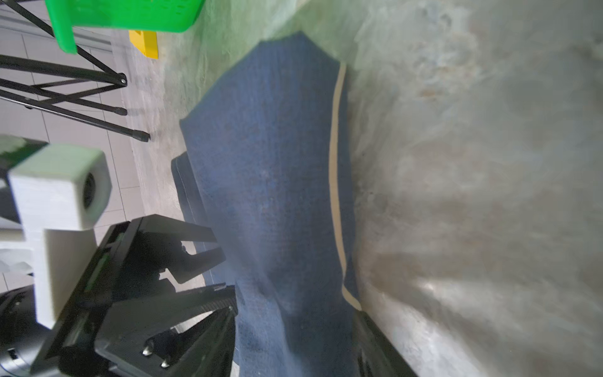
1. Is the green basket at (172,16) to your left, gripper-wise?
Yes.
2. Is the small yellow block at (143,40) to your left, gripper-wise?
Yes.
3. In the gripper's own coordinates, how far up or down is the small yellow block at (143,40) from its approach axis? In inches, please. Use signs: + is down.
-5.4
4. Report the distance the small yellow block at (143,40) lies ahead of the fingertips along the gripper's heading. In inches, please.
11.3
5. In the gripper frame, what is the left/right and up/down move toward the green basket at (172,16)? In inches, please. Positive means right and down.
[-4.2, -5.4]
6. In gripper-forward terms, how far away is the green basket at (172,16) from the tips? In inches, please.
6.4
